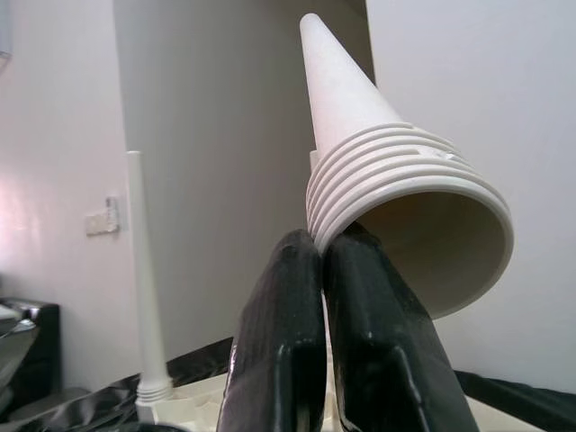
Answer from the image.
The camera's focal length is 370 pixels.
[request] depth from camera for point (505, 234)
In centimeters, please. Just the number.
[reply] 8.5
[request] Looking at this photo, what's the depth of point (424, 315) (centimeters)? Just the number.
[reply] 6.6
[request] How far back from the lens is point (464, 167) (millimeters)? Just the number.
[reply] 83
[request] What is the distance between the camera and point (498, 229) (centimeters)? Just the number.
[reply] 8.8
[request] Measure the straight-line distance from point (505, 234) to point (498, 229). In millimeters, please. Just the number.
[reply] 3
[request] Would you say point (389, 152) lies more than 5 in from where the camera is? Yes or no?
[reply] no
